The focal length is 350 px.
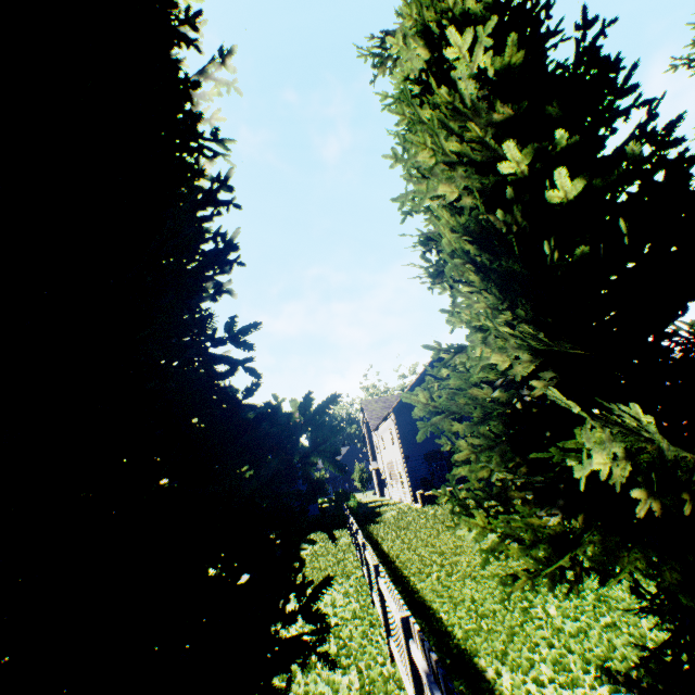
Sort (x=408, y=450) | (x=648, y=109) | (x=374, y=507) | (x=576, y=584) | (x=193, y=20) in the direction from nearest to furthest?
(x=576, y=584), (x=648, y=109), (x=193, y=20), (x=408, y=450), (x=374, y=507)

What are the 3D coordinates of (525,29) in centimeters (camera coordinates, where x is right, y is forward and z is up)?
(276, 540, 494)

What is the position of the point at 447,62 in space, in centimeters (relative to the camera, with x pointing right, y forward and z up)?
(179, 618, 507)

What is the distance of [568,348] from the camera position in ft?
12.7

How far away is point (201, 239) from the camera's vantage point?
341 cm

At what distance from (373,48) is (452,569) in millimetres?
12475

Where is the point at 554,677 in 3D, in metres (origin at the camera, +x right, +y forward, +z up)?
(2.53, 4.26, -4.04)

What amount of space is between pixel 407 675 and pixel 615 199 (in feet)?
19.7

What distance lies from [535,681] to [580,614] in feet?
6.80

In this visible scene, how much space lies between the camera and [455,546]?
436 inches

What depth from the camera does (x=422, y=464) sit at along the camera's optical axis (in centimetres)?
2634

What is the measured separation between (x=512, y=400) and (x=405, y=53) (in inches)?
263

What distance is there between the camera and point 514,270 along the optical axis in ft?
15.3

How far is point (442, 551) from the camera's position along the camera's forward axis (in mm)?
10992

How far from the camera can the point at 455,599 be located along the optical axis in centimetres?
700

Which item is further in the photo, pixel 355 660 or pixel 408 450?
pixel 408 450

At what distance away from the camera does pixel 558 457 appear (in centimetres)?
366

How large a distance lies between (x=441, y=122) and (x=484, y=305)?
2.97 m

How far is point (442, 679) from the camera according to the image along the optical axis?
2398mm

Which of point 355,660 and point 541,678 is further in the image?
point 355,660

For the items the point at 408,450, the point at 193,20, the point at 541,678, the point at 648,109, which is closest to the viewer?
the point at 541,678

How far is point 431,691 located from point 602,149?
5.77 meters

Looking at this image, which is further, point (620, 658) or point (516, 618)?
point (516, 618)
